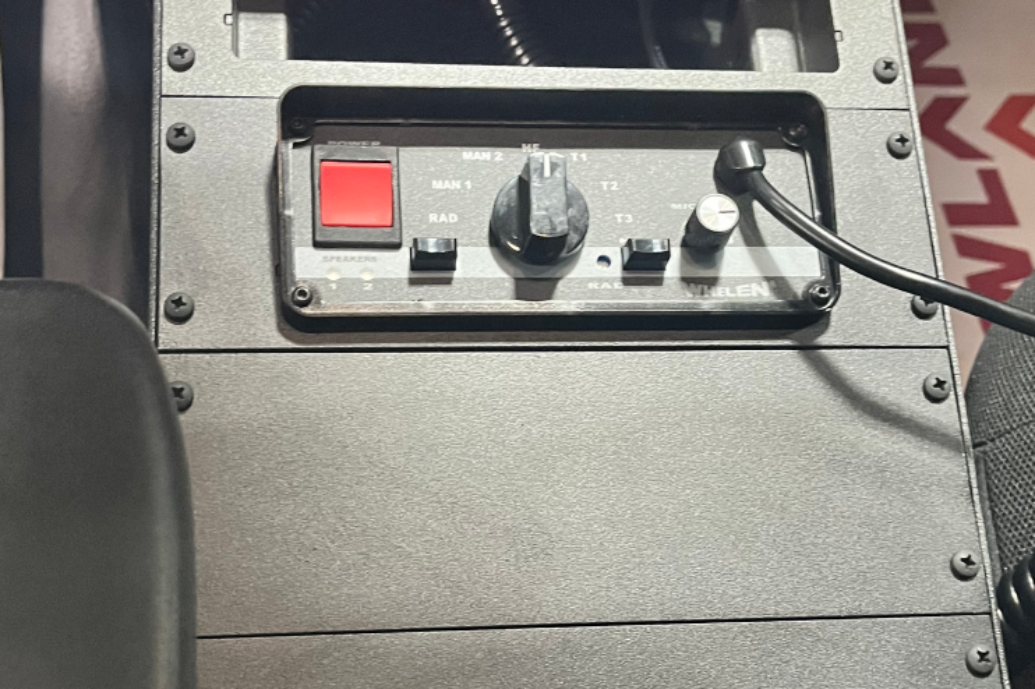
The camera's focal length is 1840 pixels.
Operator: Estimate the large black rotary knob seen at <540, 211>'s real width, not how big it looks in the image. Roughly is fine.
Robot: Close to 3 cm.
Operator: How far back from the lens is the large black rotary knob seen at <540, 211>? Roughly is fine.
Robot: I'd estimate 49 cm.
